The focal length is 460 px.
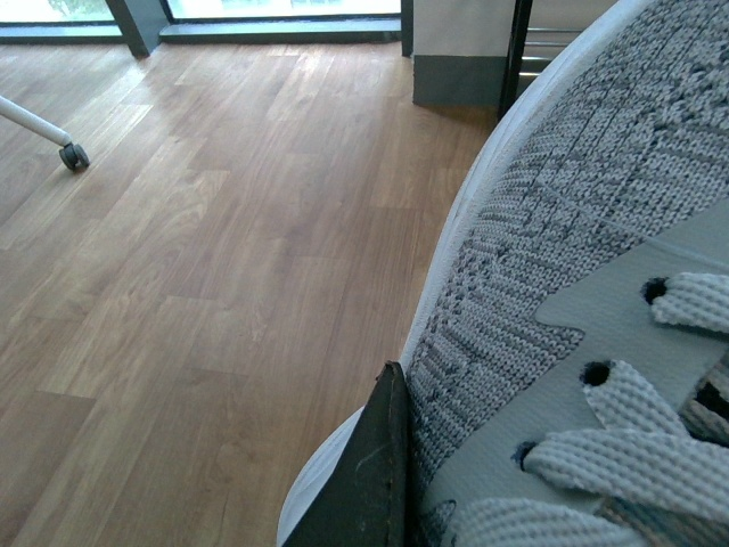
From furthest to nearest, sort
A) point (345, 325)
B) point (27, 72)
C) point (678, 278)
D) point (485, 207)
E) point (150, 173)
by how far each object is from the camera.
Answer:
point (27, 72), point (150, 173), point (345, 325), point (485, 207), point (678, 278)

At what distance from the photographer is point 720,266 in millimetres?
61

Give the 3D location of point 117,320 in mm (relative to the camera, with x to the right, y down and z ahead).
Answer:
(-379, 63, 696)

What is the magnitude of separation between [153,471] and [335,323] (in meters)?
0.290

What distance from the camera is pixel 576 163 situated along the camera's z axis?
3.25 inches

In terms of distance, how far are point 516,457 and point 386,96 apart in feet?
3.362

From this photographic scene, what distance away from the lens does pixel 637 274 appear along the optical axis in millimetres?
66

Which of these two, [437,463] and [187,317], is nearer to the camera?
[437,463]

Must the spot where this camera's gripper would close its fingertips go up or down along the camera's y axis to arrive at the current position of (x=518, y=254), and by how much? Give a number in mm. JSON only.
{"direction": "up", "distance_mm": 26}

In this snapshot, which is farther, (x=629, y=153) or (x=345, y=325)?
(x=345, y=325)

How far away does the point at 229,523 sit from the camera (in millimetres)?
495

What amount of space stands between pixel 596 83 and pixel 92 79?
4.877ft

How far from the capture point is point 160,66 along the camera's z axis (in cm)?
123.2

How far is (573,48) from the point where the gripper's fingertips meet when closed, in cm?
8.5

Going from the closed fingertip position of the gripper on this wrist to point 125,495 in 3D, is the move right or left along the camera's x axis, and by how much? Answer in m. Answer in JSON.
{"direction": "left", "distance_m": 0.288}

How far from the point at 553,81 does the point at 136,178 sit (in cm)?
97.7

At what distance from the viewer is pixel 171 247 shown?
784 mm

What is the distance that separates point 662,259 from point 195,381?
629 mm

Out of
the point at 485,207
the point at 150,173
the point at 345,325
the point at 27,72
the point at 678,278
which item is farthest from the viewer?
the point at 27,72

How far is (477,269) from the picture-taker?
0.286ft

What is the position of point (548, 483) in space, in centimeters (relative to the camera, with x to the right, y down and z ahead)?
(2.6, 2.9, 6.4)

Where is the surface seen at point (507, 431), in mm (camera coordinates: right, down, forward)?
(22, 23, 69)

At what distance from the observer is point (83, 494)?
21.02 inches

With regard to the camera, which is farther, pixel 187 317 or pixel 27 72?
pixel 27 72

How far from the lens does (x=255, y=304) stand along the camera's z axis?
684 millimetres

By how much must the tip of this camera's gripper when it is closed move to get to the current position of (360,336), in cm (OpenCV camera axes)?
(-1.4, 5.5, 51.6)
